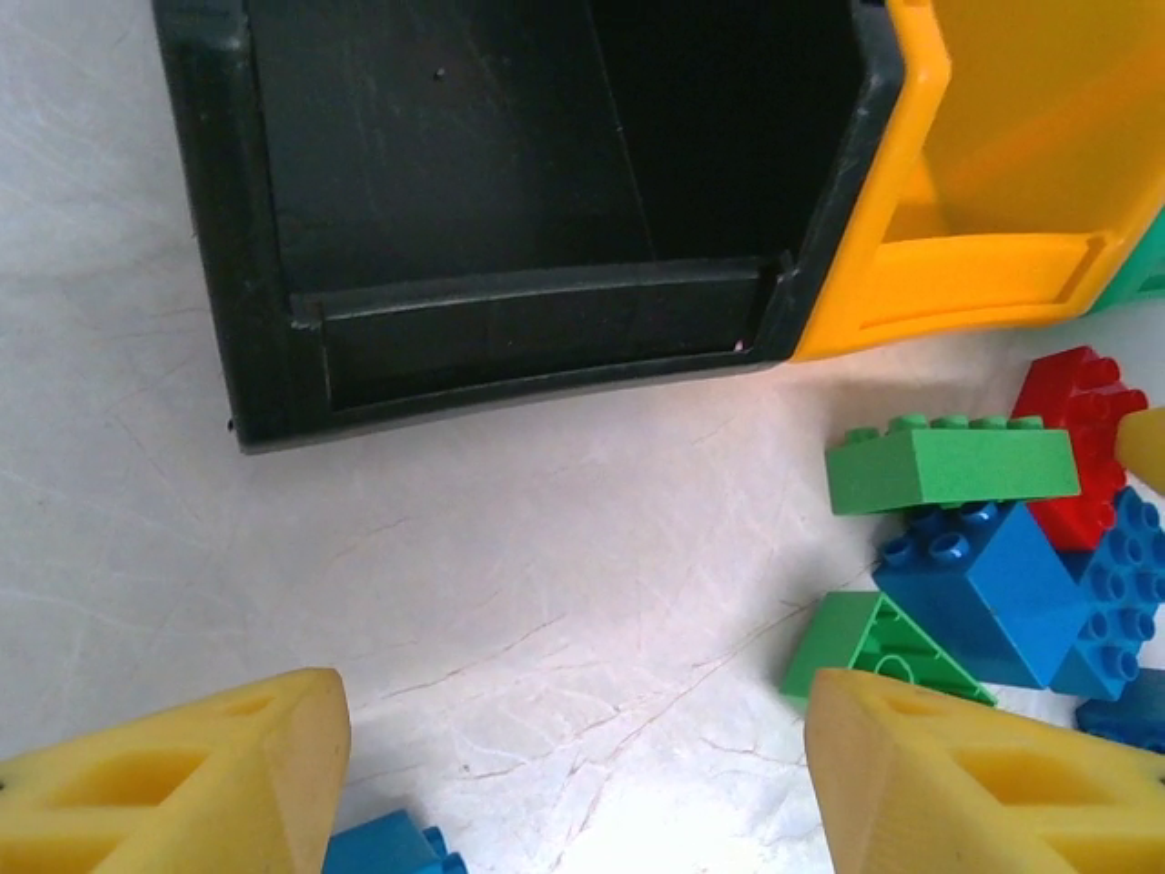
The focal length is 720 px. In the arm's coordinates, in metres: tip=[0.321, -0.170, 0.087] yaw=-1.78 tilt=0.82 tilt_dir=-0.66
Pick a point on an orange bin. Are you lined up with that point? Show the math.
Orange bin: at (1013, 190)
Spot straight below the gripper: (442, 680)
Error right in the image ≈ 0.168 m
Error up in the image ≈ 0.144 m
Image right, in the arm's axes = (cos(yaw), sin(yaw)) = (cos(-1.78), sin(-1.78)) = (-0.208, -0.978)
Image up, in the arm's axes = (-sin(yaw), cos(yaw)) = (0.978, -0.208)
Move = error right × image right + error up × image up = 0.168 × (-0.208, -0.978) + 0.144 × (0.978, -0.208) = (0.106, -0.194) m
Goal = tip + move = (0.321, -0.170) + (0.106, -0.194) = (0.427, -0.364) m
Length of the move = √(0.106² + (-0.194)²) = 0.221 m
Lined up (within 0.02 m)? 0.221 ≥ 0.02, so no
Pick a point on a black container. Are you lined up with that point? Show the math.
Black container: at (463, 201)
Spot straight below the gripper: (442, 680)
Error right in the image ≈ -0.001 m
Error up in the image ≈ 0.111 m
Image right, in the arm's axes = (cos(yaw), sin(yaw)) = (cos(-1.78), sin(-1.78)) = (-0.208, -0.978)
Image up, in the arm's axes = (-sin(yaw), cos(yaw)) = (0.978, -0.208)
Move = error right × image right + error up × image up = -0.001 × (-0.208, -0.978) + 0.111 × (0.978, -0.208) = (0.109, -0.022) m
Goal = tip + move = (0.321, -0.170) + (0.109, -0.022) = (0.430, -0.192) m
Length of the move = √(0.109² + (-0.022)²) = 0.111 m
Lined up (within 0.02 m)? 0.111 ≥ 0.02, so no
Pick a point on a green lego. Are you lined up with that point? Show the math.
Green lego: at (952, 459)
Spot straight below the gripper: (442, 680)
Error right in the image ≈ 0.123 m
Error up in the image ≈ 0.052 m
Image right, in the arm's axes = (cos(yaw), sin(yaw)) = (cos(-1.78), sin(-1.78)) = (-0.208, -0.978)
Image up, in the arm's axes = (-sin(yaw), cos(yaw)) = (0.978, -0.208)
Move = error right × image right + error up × image up = 0.123 × (-0.208, -0.978) + 0.052 × (0.978, -0.208) = (0.025, -0.131) m
Goal = tip + move = (0.321, -0.170) + (0.025, -0.131) = (0.346, -0.301) m
Length of the move = √(0.025² + (-0.131)²) = 0.133 m
Lined up (within 0.02 m)? 0.133 ≥ 0.02, so no
